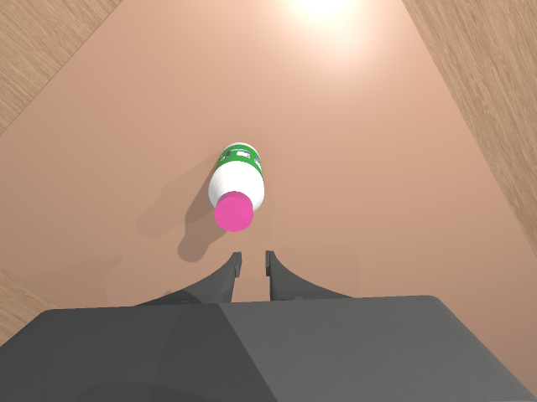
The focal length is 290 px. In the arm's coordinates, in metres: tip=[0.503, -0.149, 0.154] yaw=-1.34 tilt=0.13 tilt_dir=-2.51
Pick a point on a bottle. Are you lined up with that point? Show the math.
Bottle: at (236, 186)
Going straight down, the gripper lands at: (252, 194)
Error right in the image ≈ -0.013 m
Error up in the image ≈ 0.009 m
Image right, in the arm's axes = (cos(yaw), sin(yaw)) = (cos(-1.34), sin(-1.34)) = (0.229, -0.973)
Image up, in the arm's axes = (-sin(yaw), cos(yaw)) = (0.973, 0.229)
Move = error right · image right + error up · image up = -0.013 · (0.229, -0.973) + 0.009 · (0.973, 0.229) = (0.006, 0.015) m
Target = tip + move = (0.503, -0.149) + (0.006, 0.015) = (0.509, -0.134) m
Distance to move = √(0.006² + 0.015²) = 0.016 m
Lined up (within 0.02 m)? 0.016 < 0.02, so yes
